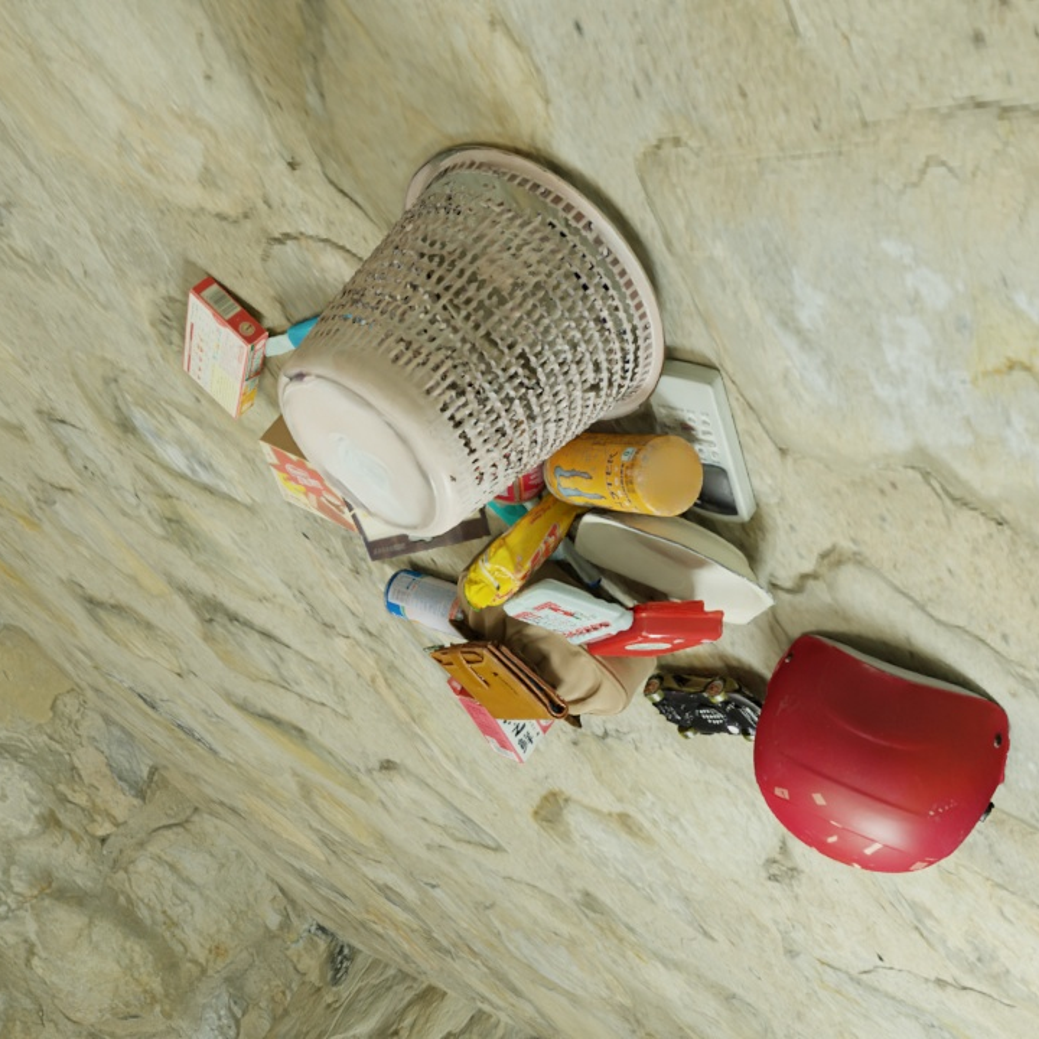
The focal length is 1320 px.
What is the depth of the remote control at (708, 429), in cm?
96.9
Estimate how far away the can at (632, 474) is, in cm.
99.5
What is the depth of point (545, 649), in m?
1.229
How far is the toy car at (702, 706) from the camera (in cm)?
125.8
